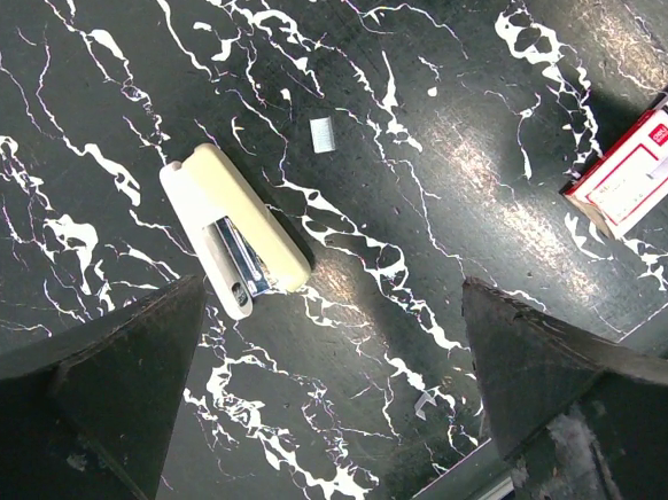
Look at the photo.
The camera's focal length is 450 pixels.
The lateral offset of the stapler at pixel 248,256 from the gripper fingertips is 5cm to the left.
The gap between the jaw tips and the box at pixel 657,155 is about 22cm.
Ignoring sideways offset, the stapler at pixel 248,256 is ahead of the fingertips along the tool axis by 8cm.
